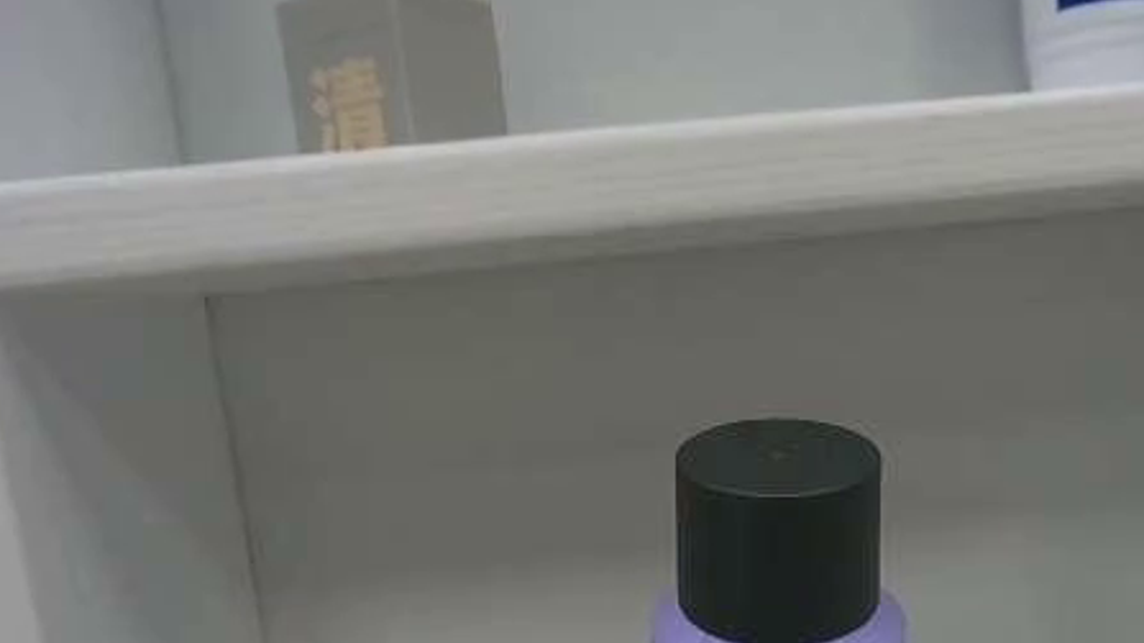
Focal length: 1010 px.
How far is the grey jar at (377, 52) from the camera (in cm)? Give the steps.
Actual span ~ 4.5 cm
Opposite edges: (284, 63), (498, 40)
Span in pixels = sqrt((498 - 284)**2 + (63 - 40)**2) = 215 px
Distance = focal length * actual span / span in pixels = 1010 * 4.5 / 215 = 21.1 cm
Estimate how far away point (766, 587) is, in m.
0.17
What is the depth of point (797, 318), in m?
0.27
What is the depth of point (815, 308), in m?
0.27
